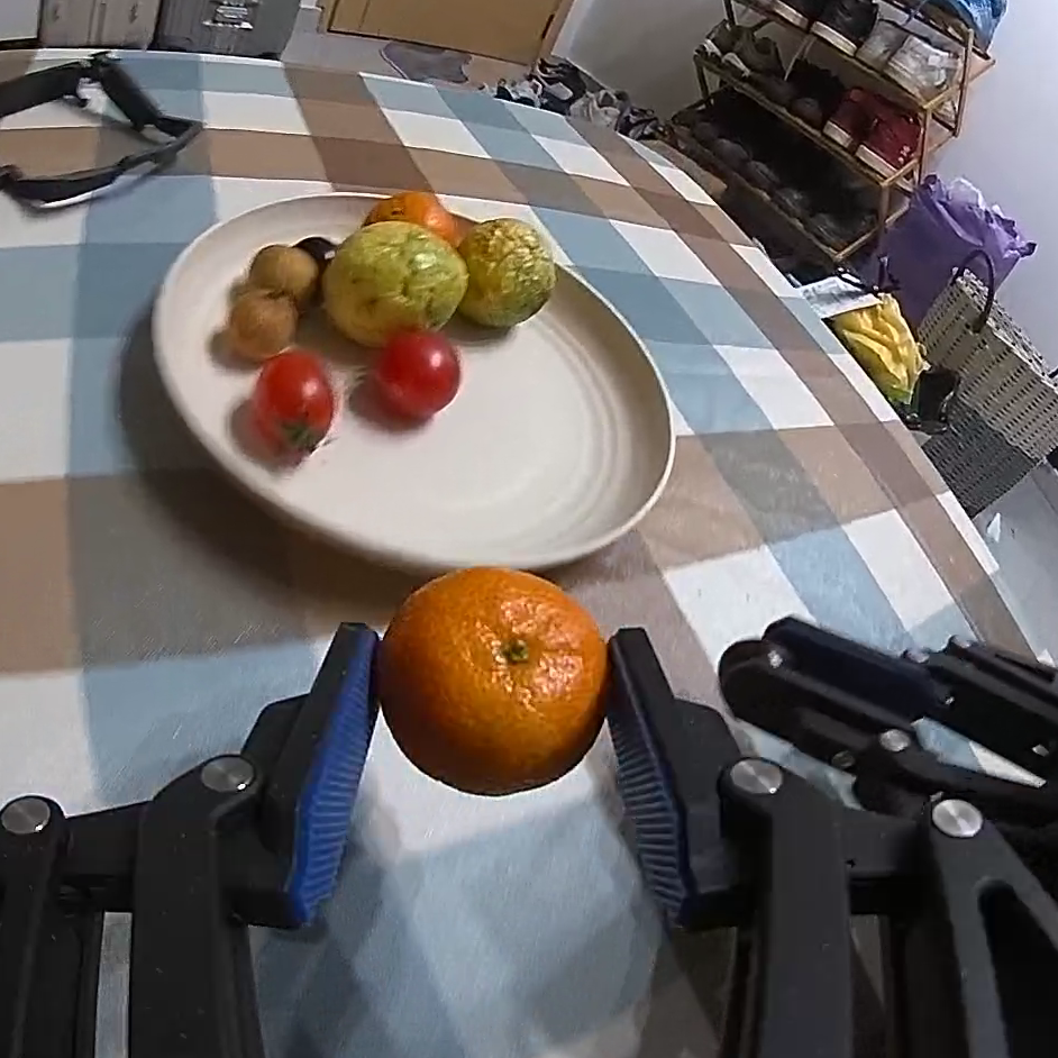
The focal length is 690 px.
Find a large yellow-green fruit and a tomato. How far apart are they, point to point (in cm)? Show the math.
Large yellow-green fruit: pixel (394, 274), depth ≈ 23.5 cm
Tomato: pixel (419, 370), depth ≈ 23.3 cm
Gap across the image ≈ 3.6 cm
Depth gap = 23.5 - 23.3 = 0.2 cm
Straight-line distance = √(gap across the image² + depth gap²) = √(3.6² + 0.2²) = 3.6 cm
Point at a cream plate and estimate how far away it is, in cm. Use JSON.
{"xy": [550, 452], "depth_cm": 26.6}
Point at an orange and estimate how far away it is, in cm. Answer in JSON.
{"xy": [494, 669], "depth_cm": 10.4}
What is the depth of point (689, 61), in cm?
193.6
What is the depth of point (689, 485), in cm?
29.0
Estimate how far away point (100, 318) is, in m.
0.230
